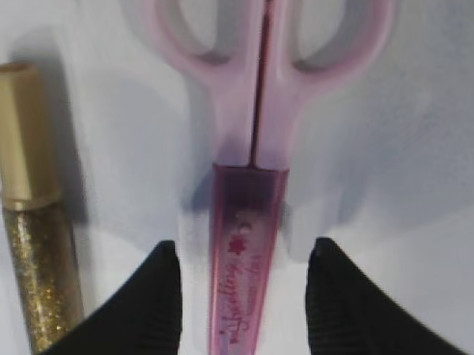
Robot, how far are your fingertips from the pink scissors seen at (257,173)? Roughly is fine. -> 2 cm, roughly.
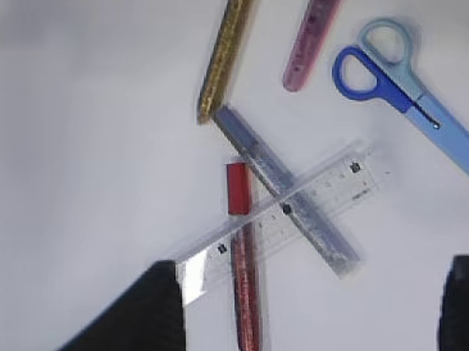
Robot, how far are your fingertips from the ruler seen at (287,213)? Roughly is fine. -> 26 cm, roughly.
